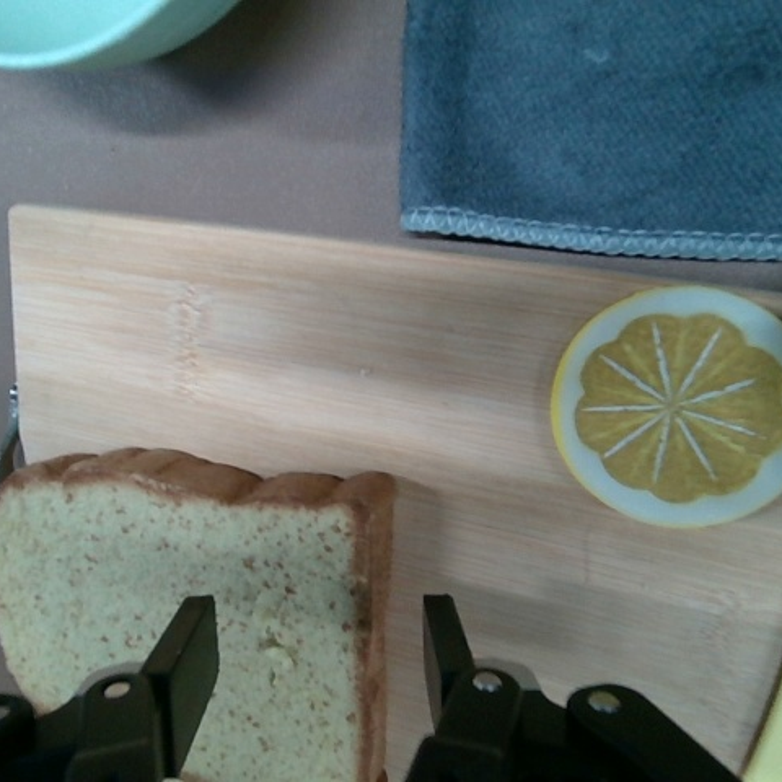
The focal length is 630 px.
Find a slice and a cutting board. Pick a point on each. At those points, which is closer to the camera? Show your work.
Slice: at (688, 395), depth: about 14.7 cm
Cutting board: at (256, 351), depth: about 18.5 cm
Depths: 14.7 < 18.5
Answer: slice
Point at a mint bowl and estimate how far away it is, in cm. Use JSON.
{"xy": [0, 33], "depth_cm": 15.6}
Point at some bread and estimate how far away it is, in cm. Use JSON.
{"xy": [101, 541], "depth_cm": 19.9}
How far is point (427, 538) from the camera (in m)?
0.181
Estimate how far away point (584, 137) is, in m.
0.151
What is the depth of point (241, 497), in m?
0.182
